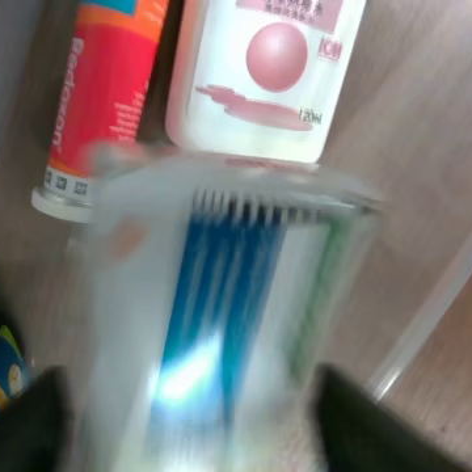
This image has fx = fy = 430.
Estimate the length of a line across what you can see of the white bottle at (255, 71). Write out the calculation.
True size ≈ 5.9 cm
Edge pixels: (175, 62), (342, 82)
Size in the image = √((342 − 175)² + (82 − 62)²) = 168 px
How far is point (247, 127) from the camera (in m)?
0.14
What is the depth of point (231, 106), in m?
0.14
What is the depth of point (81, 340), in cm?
19.9
